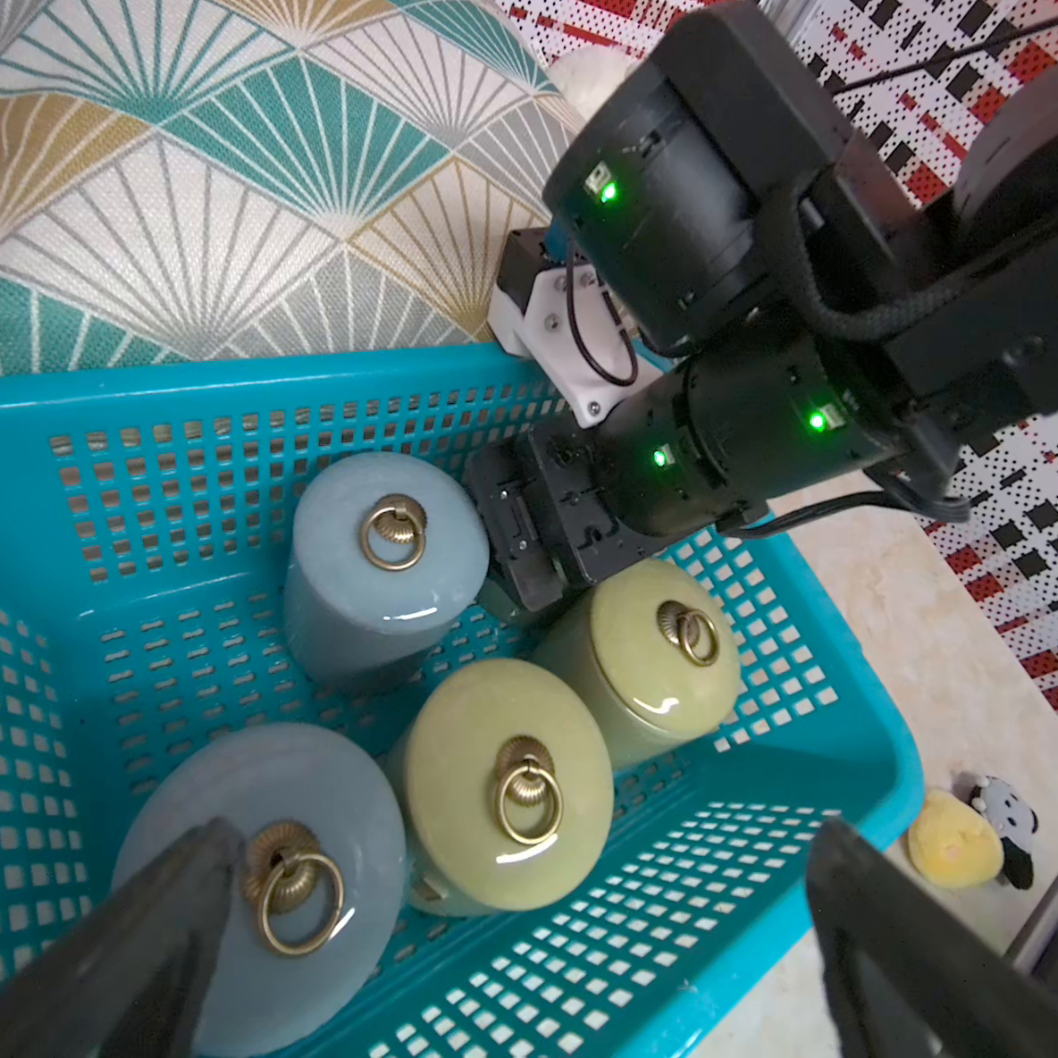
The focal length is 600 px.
depth to the green canister at x=496, y=765:
21 centimetres.
the green canister at x=496, y=765 width, estimated:
8 centimetres.
